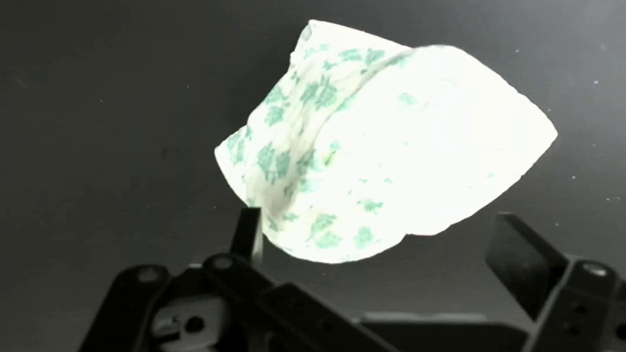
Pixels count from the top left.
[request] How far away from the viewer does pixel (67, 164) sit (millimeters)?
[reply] It's 321 millimeters away.
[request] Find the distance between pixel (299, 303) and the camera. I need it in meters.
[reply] Depth: 0.091 meters.
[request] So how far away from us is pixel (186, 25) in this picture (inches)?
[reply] Pixel (186, 25) sits about 10.8 inches away.
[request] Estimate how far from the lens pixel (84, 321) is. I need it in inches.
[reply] It's about 14.6 inches away.
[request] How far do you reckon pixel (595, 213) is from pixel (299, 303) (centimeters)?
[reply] They're about 25.9 centimeters apart.
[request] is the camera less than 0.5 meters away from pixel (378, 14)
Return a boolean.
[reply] true
